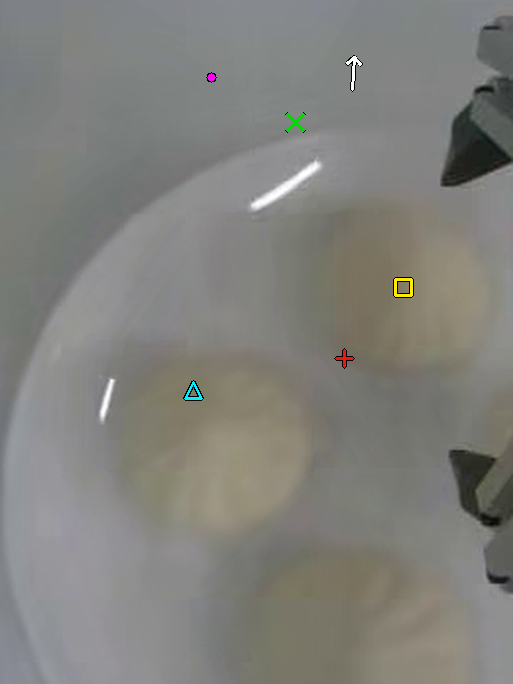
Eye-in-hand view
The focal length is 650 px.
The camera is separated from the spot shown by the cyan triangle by 0.297 metres.
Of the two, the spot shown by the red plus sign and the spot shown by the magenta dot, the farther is the spot shown by the magenta dot.
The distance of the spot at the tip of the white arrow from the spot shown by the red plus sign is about 0.184 metres.
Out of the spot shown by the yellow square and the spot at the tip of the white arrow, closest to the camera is the spot shown by the yellow square.
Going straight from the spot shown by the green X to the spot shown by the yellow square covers 0.115 metres.
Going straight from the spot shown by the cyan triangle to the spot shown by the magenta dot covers 0.186 metres.
